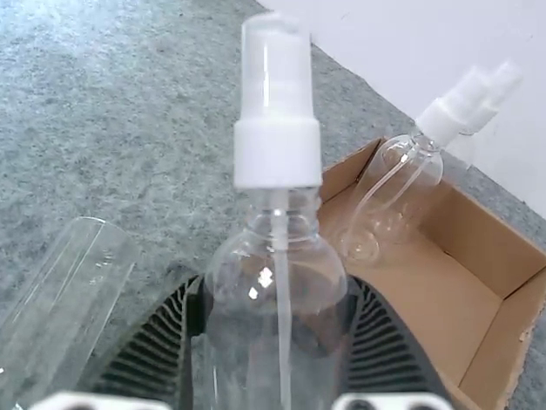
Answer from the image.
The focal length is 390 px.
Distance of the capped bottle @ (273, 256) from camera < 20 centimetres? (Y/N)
Y.
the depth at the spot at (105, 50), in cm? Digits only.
37.3
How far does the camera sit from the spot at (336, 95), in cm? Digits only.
44.3
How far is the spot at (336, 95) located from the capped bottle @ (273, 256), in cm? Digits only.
37.0
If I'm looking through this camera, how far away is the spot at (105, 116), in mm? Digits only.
313
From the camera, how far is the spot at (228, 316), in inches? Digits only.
4.5
